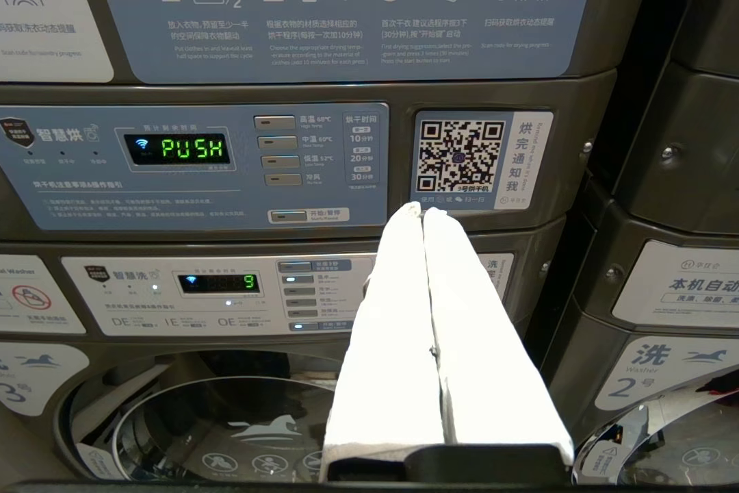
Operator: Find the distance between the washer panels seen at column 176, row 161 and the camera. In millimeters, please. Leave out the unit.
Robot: 326
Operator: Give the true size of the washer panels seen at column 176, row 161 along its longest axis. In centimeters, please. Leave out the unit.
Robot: 29
